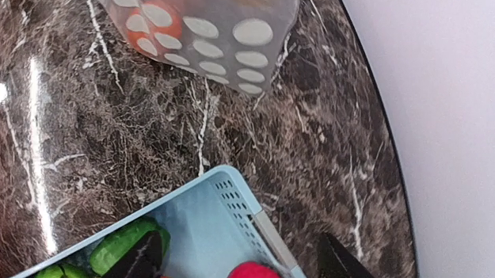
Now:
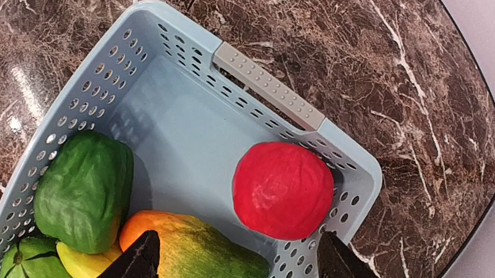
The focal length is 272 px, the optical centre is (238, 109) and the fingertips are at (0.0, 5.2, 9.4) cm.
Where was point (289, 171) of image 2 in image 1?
out of view
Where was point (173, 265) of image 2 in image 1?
out of view
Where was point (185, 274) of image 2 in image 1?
out of view
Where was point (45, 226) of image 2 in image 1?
[100, 268]
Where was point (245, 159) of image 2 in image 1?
[243, 270]
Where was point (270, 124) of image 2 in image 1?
[260, 252]
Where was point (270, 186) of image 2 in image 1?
out of view
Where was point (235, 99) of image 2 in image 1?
[247, 231]
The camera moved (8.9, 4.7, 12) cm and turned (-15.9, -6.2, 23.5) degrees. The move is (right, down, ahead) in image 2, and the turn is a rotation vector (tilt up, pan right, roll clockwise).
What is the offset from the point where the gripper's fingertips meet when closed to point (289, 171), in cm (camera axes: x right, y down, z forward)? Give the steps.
In image 1: out of view, so can't triangulate
Depth by eye ≈ 16.6 cm
Right of the camera = (x − centre x) × depth / focal length = (289 − 238) × 16.6 / 272 = 3.1 cm
Down from the camera = (y − centre y) × depth / focal length = (171 − 109) × 16.6 / 272 = 3.8 cm
Offset = (right, down, depth) − fingertips = (3.1, 3.8, 16.6) − (0.0, 5.2, 9.4) = (3.1, -1.4, 7.2) cm
If I closed now, would that point be between the fingertips? no
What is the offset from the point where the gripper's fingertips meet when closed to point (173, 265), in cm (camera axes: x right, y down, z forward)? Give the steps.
In image 1: out of view, so can't triangulate
Depth by eye ≈ 16.9 cm
Right of the camera ≈ -4.7 cm
Down from the camera ≈ 11.2 cm
Offset = (right, down, depth) − fingertips = (-4.7, 11.2, 16.9) − (0.0, 5.2, 9.4) = (-4.7, 6.0, 7.5) cm
If I closed now, would that point be between the fingertips? no
